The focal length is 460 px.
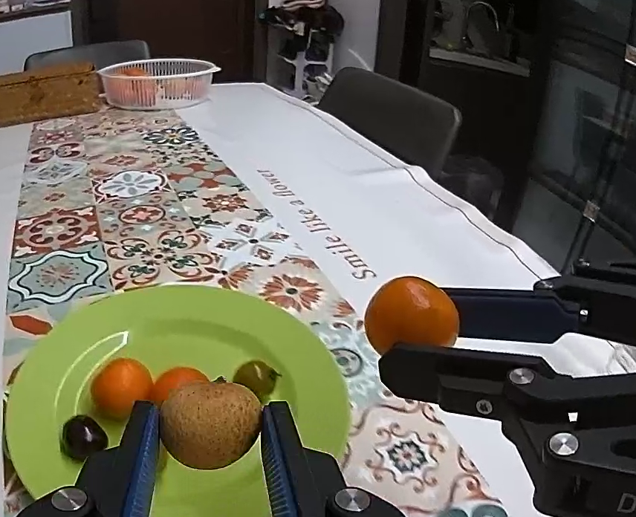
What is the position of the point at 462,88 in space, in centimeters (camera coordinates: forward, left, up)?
(219.2, -78.6, 87.7)

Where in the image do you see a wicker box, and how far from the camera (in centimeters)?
(40, 95), 76.6 centimeters

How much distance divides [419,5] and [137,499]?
6.915 feet

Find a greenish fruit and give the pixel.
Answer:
[258, 377]

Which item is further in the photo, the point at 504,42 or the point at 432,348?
the point at 504,42

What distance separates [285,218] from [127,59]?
87.8 centimetres

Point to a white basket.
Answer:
(192, 73)

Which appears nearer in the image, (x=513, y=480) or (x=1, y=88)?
(x=513, y=480)

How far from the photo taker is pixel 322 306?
1.286 ft

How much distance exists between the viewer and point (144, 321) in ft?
1.05

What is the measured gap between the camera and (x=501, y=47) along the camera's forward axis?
9.076ft

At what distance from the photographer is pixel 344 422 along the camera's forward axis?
10.45 inches

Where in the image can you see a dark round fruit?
(82, 437)

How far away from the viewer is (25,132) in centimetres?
71.9

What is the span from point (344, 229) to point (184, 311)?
234 millimetres

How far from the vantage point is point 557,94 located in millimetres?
1282

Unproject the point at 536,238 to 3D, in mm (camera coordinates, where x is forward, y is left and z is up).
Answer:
(1491, -781, 84)

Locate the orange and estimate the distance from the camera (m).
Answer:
(411, 314), 0.143 m

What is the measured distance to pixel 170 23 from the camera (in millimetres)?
2040

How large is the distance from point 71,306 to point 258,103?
2.452 ft

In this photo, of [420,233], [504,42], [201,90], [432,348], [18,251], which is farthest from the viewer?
[504,42]

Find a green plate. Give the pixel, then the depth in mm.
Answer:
[289,359], 313 mm

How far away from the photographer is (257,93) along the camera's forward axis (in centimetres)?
106.0
